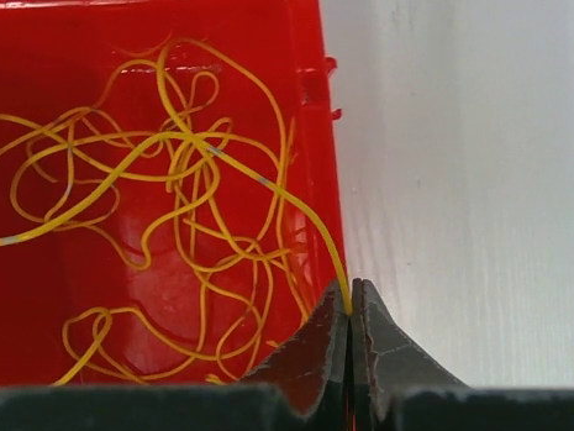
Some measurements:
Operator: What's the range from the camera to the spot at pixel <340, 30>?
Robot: 22.6 centimetres.
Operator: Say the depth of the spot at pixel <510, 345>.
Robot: 24.4 centimetres.
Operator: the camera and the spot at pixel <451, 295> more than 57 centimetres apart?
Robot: Nope.
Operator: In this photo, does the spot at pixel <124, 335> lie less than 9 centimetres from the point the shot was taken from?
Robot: Nope.
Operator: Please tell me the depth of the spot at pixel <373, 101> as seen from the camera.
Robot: 22.9 centimetres.
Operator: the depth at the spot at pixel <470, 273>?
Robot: 23.9 centimetres.
